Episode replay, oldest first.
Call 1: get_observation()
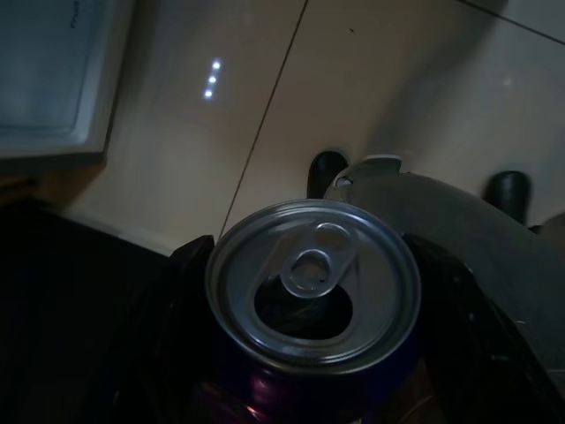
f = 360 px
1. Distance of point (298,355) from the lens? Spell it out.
Seven centimetres
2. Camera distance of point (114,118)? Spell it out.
Sixty-three centimetres
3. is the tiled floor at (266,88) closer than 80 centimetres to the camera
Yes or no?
Yes
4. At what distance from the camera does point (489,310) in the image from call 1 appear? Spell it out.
Seven centimetres
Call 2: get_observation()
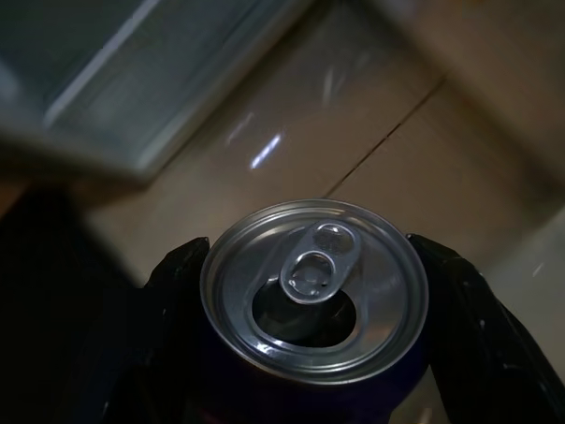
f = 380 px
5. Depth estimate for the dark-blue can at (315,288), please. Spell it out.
Eight centimetres
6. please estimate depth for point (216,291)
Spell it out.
Eight centimetres
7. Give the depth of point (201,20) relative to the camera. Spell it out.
Fifty-two centimetres
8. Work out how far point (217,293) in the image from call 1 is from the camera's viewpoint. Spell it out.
Eight centimetres
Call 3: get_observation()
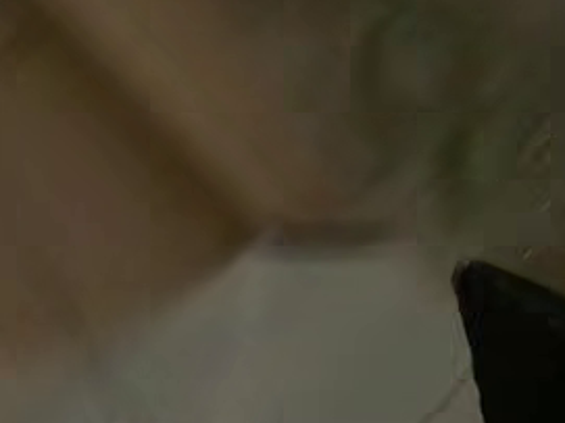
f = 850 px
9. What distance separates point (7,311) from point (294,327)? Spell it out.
Thirty-one centimetres
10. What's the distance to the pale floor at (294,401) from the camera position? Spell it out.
Eighty-eight centimetres
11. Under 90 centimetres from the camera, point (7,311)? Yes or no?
Yes
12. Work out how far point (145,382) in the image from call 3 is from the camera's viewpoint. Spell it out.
Seventy-seven centimetres
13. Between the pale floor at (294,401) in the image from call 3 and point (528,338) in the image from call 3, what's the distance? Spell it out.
Eighty centimetres
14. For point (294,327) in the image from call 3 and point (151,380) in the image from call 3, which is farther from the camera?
Point (294,327) in the image from call 3
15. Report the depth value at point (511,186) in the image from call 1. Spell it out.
Sixty-two centimetres
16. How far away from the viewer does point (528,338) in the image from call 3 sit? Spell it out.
Ten centimetres
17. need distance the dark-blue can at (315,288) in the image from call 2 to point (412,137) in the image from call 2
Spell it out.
Sixty-seven centimetres
